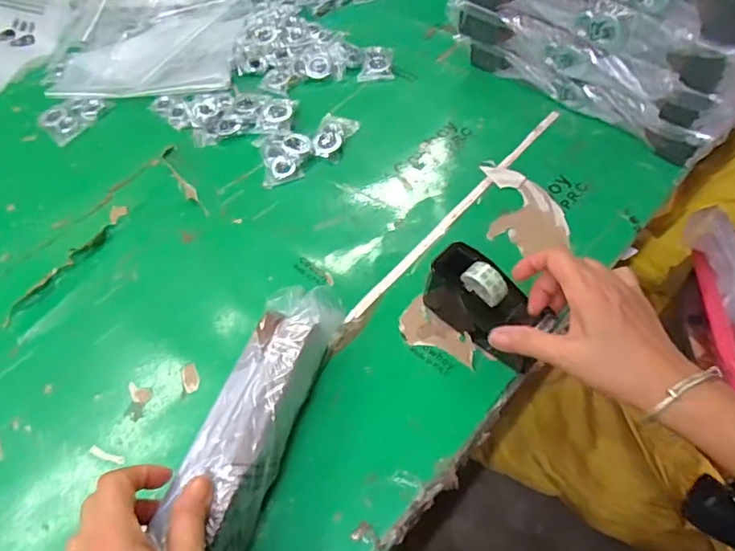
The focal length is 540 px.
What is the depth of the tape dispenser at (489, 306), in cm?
47.4
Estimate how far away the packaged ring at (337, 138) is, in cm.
65.1
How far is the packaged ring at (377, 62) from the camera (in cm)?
72.5
